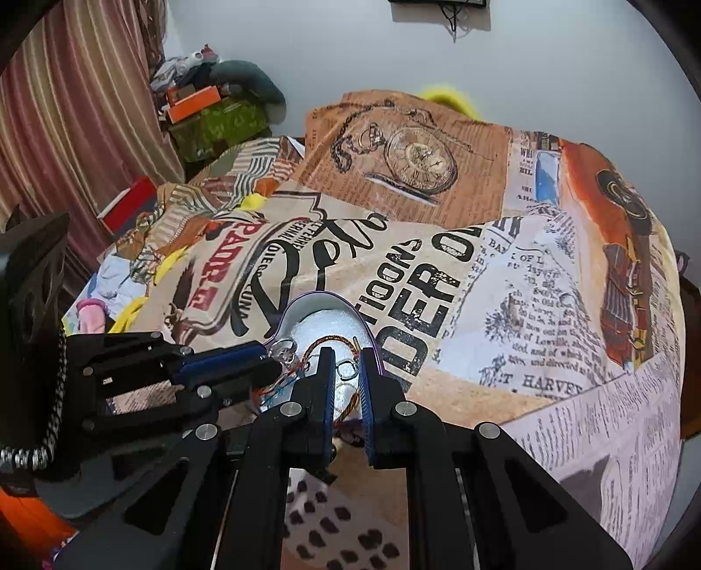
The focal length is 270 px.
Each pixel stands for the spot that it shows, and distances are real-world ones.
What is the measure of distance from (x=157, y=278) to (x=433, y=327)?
41.4 centimetres

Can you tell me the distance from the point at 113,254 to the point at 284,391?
31.71 inches

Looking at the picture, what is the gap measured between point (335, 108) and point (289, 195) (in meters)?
0.200

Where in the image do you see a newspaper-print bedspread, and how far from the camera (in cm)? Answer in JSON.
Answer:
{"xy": [526, 285], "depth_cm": 20.2}

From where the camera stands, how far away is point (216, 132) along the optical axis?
1.128 m

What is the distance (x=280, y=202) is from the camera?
1.388 feet

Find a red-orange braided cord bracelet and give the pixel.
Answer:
[337,338]

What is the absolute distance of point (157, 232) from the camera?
2.129ft

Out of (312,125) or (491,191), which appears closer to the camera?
(491,191)

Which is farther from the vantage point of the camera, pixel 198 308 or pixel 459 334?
pixel 198 308

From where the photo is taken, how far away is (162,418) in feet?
0.280

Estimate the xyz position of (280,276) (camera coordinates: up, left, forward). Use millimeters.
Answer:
(12, 56, 240)

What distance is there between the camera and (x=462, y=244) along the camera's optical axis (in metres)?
0.233

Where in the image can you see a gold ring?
[345, 368]

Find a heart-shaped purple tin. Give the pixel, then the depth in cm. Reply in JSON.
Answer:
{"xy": [321, 301], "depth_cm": 19.9}

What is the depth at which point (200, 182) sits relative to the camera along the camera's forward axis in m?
0.877

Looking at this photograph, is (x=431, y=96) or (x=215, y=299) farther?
(x=431, y=96)

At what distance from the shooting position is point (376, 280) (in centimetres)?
22.8

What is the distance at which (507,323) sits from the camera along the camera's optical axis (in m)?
0.183

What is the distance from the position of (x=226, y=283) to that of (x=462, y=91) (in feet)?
4.013

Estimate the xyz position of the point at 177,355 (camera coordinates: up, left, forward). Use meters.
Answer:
(-0.036, 0.091, 0.127)
